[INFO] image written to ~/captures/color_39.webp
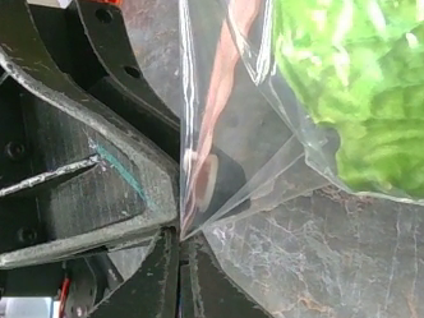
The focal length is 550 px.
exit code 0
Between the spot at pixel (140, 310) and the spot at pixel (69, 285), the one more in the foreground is the spot at pixel (140, 310).
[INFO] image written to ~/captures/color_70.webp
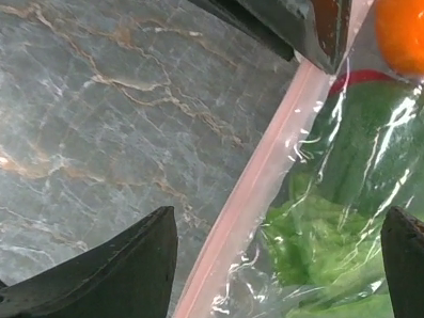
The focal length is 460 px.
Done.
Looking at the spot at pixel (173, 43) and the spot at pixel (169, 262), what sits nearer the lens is the spot at pixel (169, 262).
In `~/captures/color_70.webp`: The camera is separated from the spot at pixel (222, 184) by 11 in.
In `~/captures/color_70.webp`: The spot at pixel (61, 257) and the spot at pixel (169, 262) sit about 6 in from each other.
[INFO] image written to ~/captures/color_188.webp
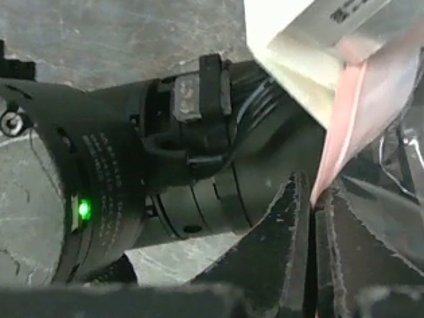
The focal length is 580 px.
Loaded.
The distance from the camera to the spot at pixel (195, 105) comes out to 7 in.
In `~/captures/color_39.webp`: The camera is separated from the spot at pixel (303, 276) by 9 in.
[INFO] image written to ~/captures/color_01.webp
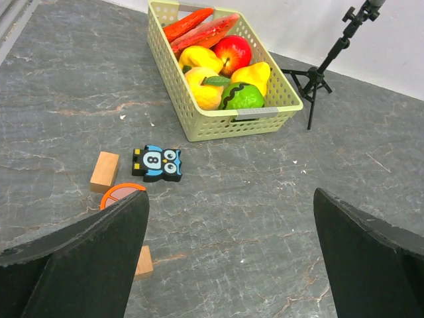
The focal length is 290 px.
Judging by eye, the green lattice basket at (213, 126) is 18 in from the camera.
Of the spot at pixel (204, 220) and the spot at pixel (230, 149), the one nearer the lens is the spot at pixel (204, 220).
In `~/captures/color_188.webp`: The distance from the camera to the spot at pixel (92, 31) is 13 in.
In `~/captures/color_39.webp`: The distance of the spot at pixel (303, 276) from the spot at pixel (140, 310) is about 6 in.
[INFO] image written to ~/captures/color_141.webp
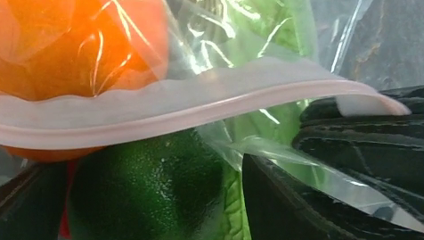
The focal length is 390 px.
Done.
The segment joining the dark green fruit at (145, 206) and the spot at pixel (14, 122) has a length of 2 in.
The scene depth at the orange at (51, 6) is 4 in.
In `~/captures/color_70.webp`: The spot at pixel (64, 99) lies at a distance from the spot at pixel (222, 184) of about 4 in.
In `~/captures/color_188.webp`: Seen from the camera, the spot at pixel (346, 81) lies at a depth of 5 in.
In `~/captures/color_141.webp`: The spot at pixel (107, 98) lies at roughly 4 in from the camera.
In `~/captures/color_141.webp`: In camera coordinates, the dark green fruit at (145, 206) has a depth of 5 in.
